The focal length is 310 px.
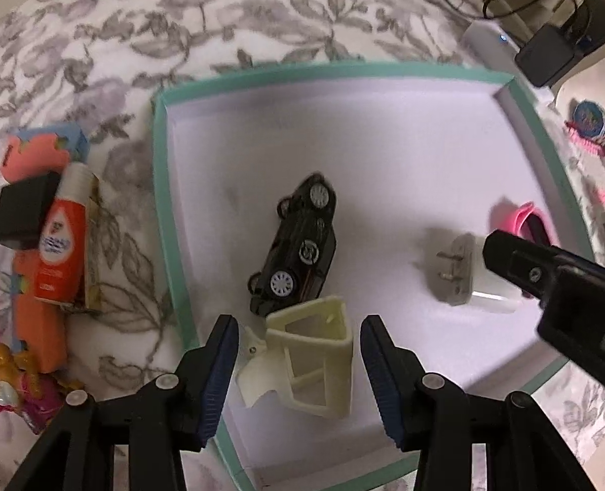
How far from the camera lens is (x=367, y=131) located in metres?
0.194

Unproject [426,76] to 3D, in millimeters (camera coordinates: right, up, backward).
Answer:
(94, 127, -197)

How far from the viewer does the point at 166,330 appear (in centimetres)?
15.1

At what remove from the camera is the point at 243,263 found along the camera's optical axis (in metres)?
0.163

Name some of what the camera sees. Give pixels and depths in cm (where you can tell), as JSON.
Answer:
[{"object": "white charger plug", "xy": [465, 276], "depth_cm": 15.5}, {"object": "orange-red tube", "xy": [58, 245], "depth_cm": 11.9}, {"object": "doll toy", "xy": [10, 382]}, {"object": "teal-rimmed white tray", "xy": [162, 200], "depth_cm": 14.0}, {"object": "pink watch", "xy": [521, 220], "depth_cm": 18.0}, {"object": "black toy car", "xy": [299, 250], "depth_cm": 13.6}]

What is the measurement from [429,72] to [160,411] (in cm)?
25.1

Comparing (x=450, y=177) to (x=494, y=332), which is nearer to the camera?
(x=494, y=332)

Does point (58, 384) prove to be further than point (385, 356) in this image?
Yes

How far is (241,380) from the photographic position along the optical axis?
0.128 meters

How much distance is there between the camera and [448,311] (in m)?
0.173

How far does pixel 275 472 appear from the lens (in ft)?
0.453

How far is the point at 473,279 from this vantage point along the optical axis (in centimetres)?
14.9

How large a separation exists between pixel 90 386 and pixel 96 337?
0.030m

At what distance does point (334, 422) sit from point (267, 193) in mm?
134

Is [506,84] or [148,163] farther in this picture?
[506,84]

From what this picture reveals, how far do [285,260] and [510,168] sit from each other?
0.685 ft

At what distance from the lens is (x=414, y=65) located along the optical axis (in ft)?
0.606

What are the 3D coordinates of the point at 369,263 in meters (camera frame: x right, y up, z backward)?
(0.037, -0.010, -0.173)
